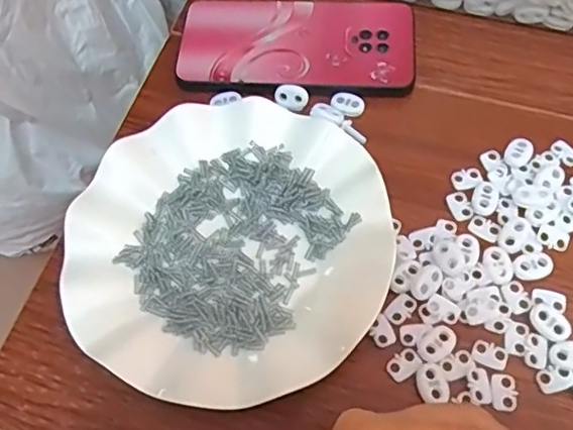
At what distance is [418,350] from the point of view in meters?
0.318

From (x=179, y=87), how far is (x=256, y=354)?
20.6 centimetres

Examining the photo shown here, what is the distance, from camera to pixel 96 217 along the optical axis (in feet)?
1.146

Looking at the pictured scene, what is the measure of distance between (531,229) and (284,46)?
204mm

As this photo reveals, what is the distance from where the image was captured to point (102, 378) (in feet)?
1.060

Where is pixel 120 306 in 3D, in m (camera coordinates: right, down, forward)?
(-0.093, 0.051, 0.328)

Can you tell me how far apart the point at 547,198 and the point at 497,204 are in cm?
2.8

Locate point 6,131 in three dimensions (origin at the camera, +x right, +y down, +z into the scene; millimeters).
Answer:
(-314, -93, 654)

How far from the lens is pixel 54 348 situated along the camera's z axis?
1.085 feet

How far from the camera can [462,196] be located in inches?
14.19

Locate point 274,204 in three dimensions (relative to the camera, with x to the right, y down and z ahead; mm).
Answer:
(-7, -6, 356)

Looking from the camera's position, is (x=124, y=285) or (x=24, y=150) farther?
(x=24, y=150)

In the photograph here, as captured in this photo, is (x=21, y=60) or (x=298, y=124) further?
(x=21, y=60)

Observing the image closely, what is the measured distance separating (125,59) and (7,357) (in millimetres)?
433

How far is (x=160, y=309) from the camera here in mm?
331

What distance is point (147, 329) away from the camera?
0.321 meters

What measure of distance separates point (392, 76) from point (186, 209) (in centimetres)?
16.6

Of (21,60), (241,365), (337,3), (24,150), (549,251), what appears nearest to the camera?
(241,365)

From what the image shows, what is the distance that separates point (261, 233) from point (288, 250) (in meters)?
0.020

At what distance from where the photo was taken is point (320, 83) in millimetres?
399

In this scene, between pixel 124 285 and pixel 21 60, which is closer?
pixel 124 285

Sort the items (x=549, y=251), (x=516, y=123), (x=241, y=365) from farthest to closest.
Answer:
(x=516, y=123) > (x=549, y=251) > (x=241, y=365)

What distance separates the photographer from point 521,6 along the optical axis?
16.01 inches
